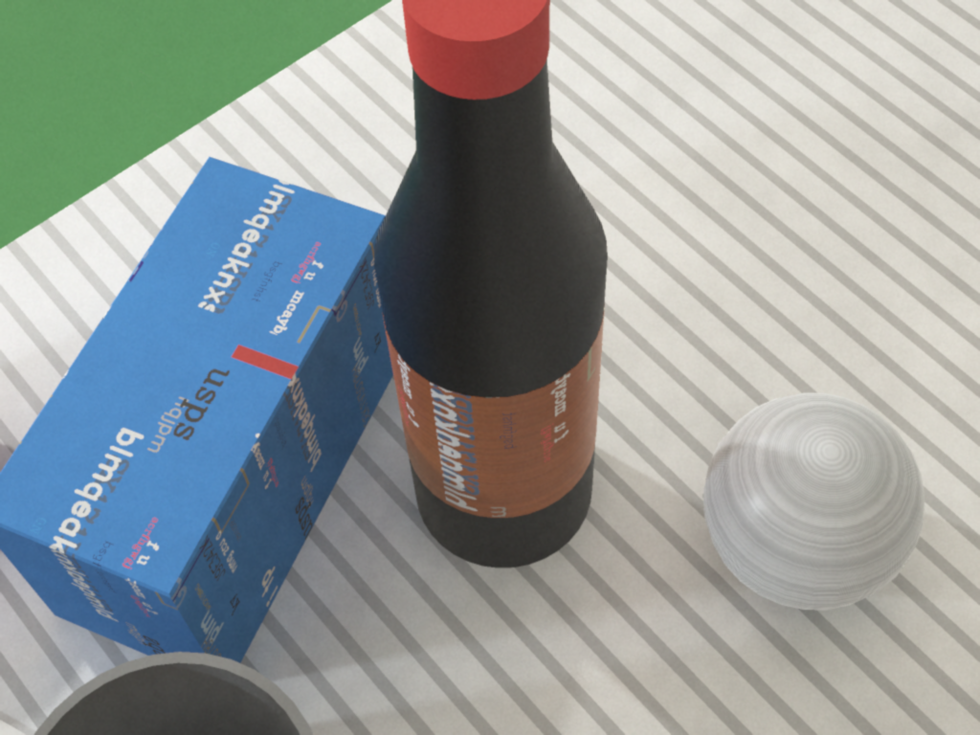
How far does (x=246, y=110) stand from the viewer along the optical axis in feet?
1.887

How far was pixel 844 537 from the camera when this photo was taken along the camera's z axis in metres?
0.412

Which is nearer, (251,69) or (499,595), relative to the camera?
(499,595)

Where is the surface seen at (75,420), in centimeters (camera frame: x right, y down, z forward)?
(-11.9, 1.5, 41.4)

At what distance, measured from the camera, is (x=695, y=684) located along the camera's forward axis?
450 millimetres

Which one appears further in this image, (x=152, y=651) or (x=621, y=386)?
(x=621, y=386)

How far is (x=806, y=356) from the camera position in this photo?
1.670 ft

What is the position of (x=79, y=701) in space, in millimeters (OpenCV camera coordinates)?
(-106, 86, 371)

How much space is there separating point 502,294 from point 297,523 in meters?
0.155

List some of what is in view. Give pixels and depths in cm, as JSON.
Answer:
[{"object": "ball", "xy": [813, 501], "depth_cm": 41.2}]

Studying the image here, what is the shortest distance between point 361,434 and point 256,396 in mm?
86

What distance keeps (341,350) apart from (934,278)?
22.3 centimetres

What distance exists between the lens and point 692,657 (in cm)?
45.5

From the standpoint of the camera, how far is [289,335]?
426mm

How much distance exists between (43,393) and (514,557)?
0.181 m

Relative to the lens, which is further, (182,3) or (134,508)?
(182,3)

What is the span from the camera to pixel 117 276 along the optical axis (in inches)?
21.12

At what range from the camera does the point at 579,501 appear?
0.458 metres
